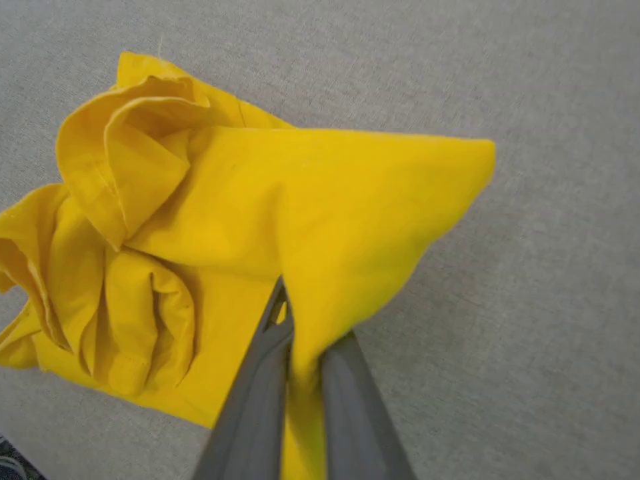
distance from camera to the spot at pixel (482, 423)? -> Somewhere near 14.0 cm.
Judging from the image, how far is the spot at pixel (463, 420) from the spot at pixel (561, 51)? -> roughly 22.2 cm
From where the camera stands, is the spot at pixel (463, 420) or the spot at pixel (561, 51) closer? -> The spot at pixel (463, 420) is closer to the camera.
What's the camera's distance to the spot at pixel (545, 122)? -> Estimated at 18.8 cm.
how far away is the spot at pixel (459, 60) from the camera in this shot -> Around 21.6 cm.
